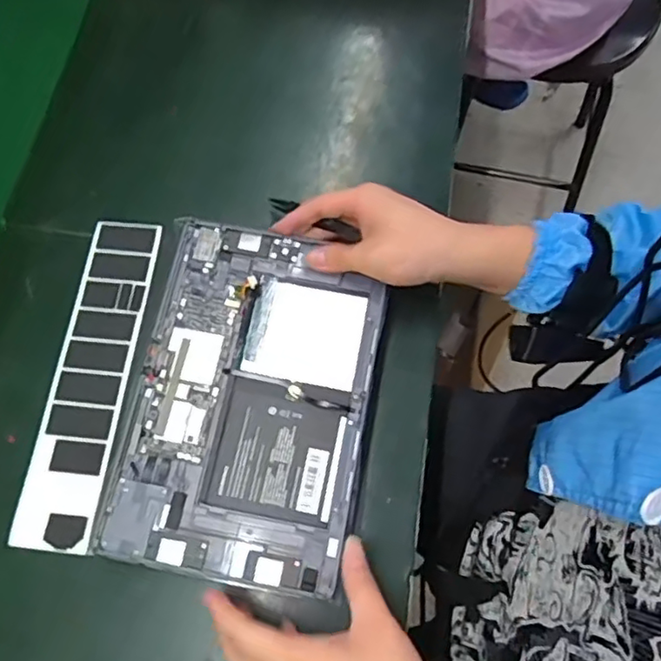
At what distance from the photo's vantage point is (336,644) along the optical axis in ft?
1.137

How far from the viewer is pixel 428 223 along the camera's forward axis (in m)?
0.445

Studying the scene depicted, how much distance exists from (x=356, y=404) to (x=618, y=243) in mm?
223

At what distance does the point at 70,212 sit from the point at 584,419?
1.468 ft

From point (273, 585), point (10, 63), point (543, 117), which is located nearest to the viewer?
point (273, 585)

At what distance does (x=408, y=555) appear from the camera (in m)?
0.432

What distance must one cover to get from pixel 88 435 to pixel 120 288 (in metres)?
0.124

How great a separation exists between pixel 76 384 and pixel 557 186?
40.97 inches

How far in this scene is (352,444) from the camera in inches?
17.08

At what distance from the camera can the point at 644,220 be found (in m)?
0.440

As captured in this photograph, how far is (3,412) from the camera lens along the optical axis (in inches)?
18.63

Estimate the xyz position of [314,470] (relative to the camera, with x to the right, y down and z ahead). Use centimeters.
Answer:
(-1.1, 9.8, 42.7)

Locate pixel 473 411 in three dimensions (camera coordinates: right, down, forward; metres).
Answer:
(0.147, 0.084, 0.628)

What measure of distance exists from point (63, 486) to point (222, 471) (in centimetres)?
12.7

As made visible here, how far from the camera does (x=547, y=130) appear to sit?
1448 millimetres

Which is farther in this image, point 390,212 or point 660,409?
point 390,212

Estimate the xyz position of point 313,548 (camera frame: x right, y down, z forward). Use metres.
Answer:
(-0.011, 0.147, 0.413)

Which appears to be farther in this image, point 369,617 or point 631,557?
point 369,617

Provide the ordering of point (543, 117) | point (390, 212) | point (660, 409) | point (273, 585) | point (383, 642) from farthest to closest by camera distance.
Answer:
point (543, 117) → point (390, 212) → point (273, 585) → point (383, 642) → point (660, 409)

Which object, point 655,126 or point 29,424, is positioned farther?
point 655,126

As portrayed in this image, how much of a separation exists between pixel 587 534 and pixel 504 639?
5.32 inches

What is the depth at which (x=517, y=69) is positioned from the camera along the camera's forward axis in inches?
36.73

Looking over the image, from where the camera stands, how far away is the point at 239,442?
0.435 m
